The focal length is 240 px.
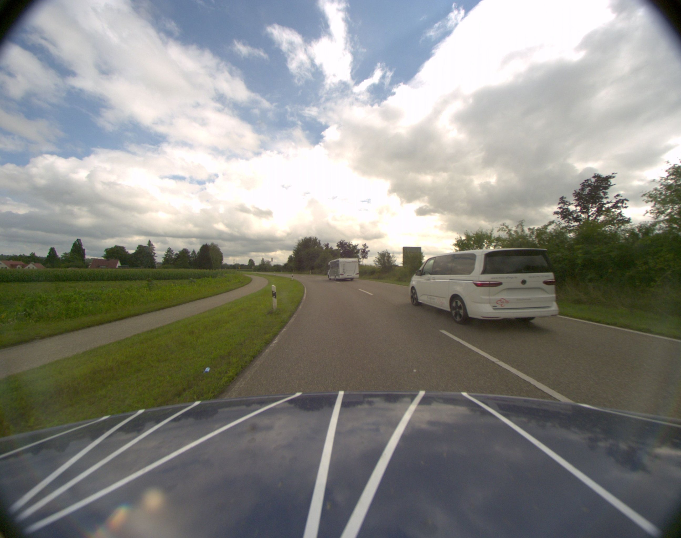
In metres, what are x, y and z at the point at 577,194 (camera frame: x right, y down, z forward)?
(15.36, -5.05, 15.58)

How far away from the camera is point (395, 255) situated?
1281 inches

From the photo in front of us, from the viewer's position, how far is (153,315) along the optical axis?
1007 cm

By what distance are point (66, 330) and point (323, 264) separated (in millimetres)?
52341

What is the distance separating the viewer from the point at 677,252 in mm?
7051

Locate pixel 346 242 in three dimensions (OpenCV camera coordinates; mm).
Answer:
(1385, -8854, 71566)

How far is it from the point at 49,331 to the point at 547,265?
41.9ft

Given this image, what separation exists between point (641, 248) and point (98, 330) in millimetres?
17973

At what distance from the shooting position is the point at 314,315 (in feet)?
29.3

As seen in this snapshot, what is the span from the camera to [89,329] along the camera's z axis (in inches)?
301

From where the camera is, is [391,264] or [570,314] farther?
[391,264]

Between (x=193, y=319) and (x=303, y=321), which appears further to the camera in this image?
(x=193, y=319)

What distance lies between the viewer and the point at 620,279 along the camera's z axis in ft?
27.9

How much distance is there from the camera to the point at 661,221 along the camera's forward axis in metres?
7.28

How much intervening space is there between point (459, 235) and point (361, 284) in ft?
31.9

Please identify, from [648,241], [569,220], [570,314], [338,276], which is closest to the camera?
[570,314]

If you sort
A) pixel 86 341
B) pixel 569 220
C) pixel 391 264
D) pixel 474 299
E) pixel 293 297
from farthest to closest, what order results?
1. pixel 391 264
2. pixel 569 220
3. pixel 293 297
4. pixel 86 341
5. pixel 474 299

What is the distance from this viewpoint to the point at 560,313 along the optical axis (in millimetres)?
4029

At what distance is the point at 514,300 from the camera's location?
419 cm

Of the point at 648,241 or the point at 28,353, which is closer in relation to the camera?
the point at 28,353

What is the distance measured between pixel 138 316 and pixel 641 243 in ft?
60.7

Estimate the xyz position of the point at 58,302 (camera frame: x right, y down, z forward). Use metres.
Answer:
(-11.60, 1.26, 9.79)

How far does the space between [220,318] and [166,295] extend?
800 cm
